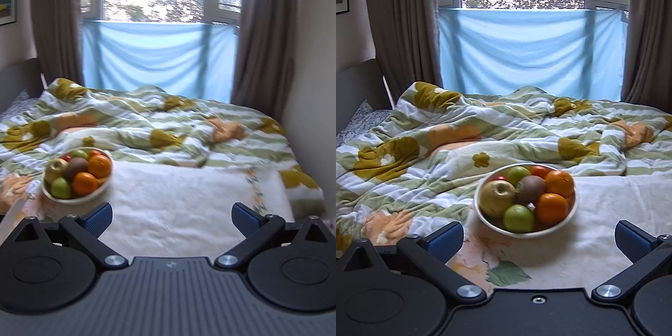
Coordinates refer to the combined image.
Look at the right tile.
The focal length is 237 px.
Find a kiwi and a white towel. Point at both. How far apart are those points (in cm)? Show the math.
Kiwi: pixel (531, 189), depth ≈ 40.3 cm
White towel: pixel (649, 211), depth ≈ 44.0 cm
Gap across the image ≈ 24.5 cm
Depth gap = 44.0 − 40.3 = 3.7 cm
Straight-line distance = √(gap across the image² + depth gap²) = √(24.5² + 3.7²) = 24.8 cm
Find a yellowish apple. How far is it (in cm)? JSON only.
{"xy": [497, 197], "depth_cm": 39.3}
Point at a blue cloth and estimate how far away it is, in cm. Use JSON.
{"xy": [532, 46], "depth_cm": 142.1}
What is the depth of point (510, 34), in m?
1.367
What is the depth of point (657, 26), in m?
1.115
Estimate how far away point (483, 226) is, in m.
0.408
